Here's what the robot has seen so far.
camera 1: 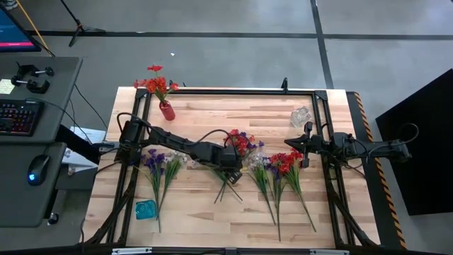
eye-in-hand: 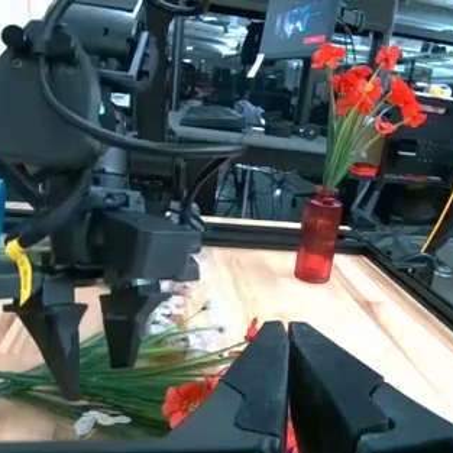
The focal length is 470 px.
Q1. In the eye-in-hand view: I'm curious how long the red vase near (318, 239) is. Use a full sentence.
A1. End to end, the red vase near (318, 239) spans about 0.133 m.

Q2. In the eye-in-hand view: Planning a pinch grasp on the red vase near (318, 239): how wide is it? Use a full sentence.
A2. The width of the red vase near (318, 239) is 0.048 m.

